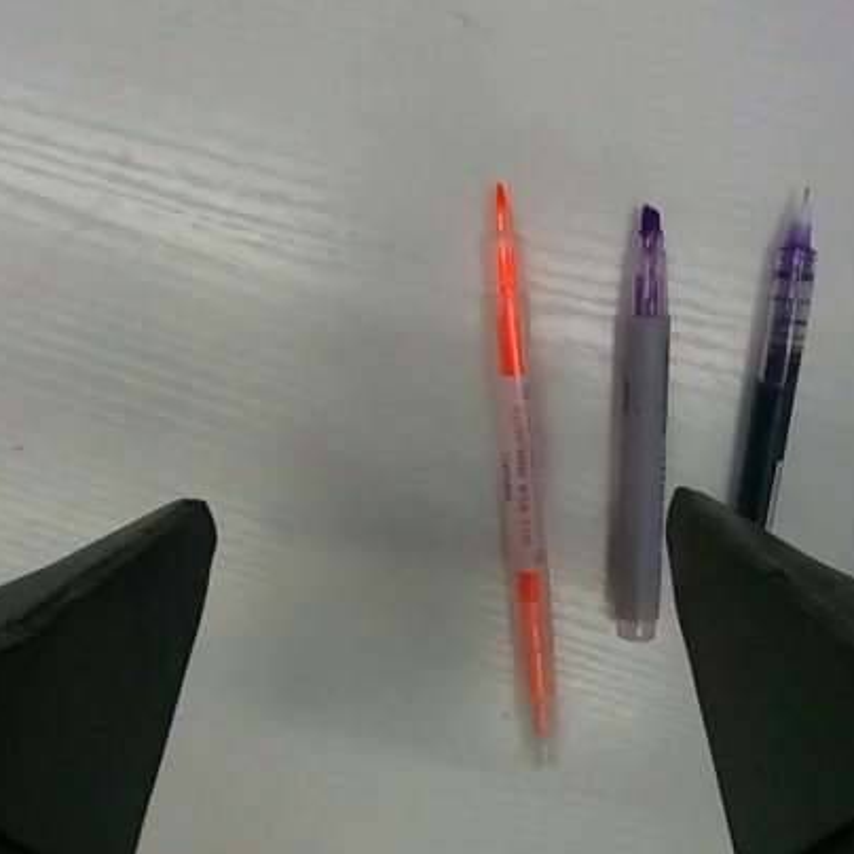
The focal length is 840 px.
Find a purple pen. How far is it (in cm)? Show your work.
Pixel: (639, 527)
Edge pixels: (633, 639), (653, 208)
Apparent size = √((653 - 633)² + (639 - 208)²) = 431 px
Actual size ≈ 10.6 cm
Distance = focal length · actual size / apparent size = 840 · 10.6 / 431 = 20.7 cm
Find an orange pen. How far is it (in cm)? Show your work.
Pixel: (521, 499)
Edge pixels: (496, 187), (542, 762)
Apparent size = √((542 - 496)² + (762 - 187)²) = 577 px
Actual size ≈ 14.5 cm
Distance = focal length · actual size / apparent size = 840 · 14.5 / 577 = 21.1 cm
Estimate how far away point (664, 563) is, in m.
0.21
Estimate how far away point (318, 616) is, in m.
0.21
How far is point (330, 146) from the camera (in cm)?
19.2
